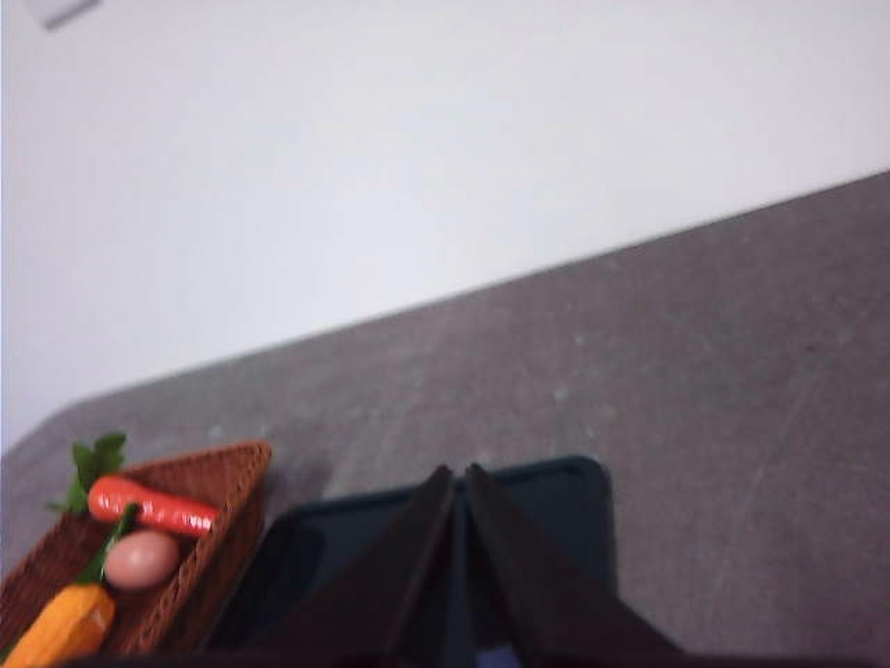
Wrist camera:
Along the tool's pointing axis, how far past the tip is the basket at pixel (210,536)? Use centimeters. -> 24.6 cm.
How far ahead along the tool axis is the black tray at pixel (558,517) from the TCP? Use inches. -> 9.3 in.
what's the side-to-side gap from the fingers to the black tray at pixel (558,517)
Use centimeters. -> Right by 6.6 cm.
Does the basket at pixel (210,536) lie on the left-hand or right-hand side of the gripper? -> Left.
